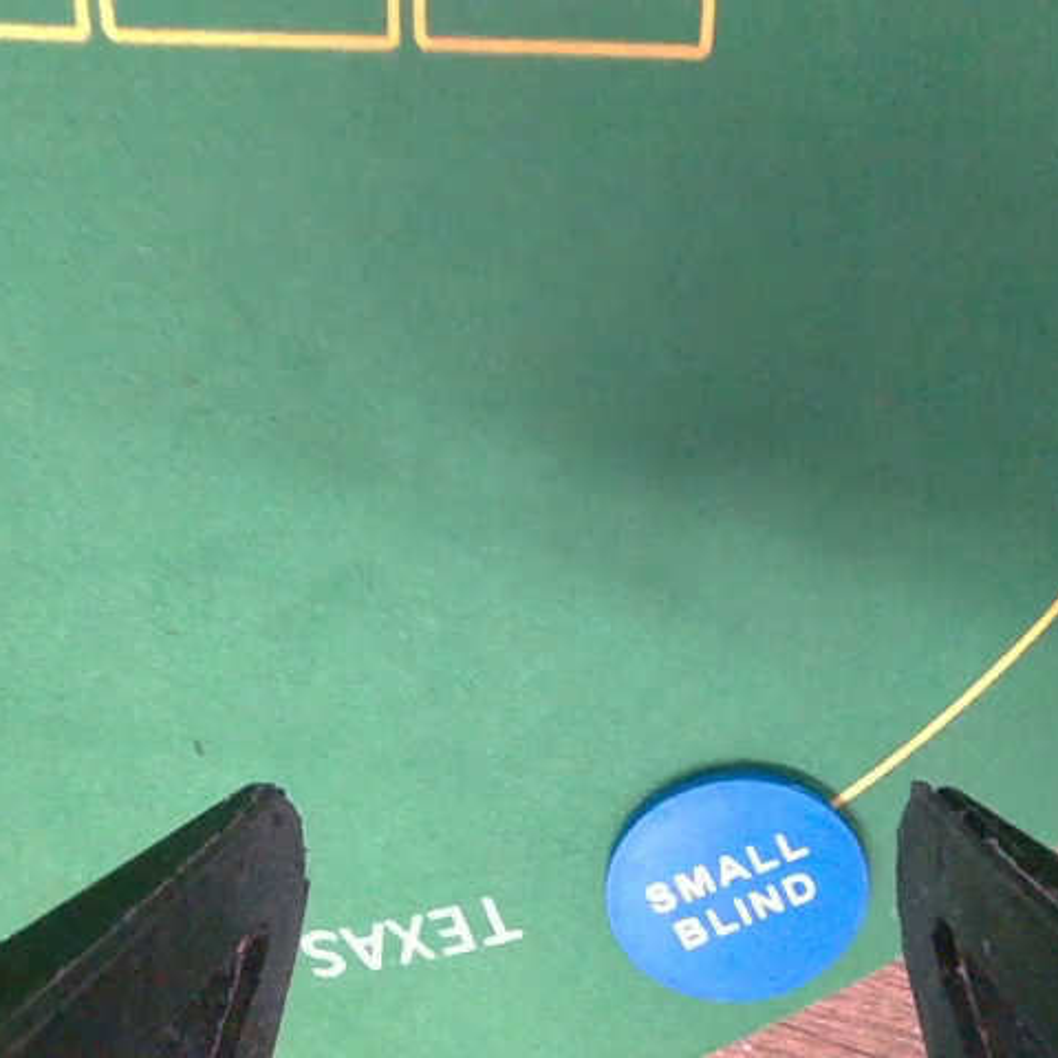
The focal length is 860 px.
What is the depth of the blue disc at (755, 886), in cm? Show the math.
Real size ≈ 4.8 cm
Endpoints: (607, 886), (867, 886)
Size in pixels = 867 − 607 = 260 px
Distance from the camera = focal length × real size / size in pixels = 860 × 4.8 / 260 = 15.9 cm
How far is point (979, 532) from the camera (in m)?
0.144
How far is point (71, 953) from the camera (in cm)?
5.9
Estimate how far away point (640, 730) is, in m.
0.154
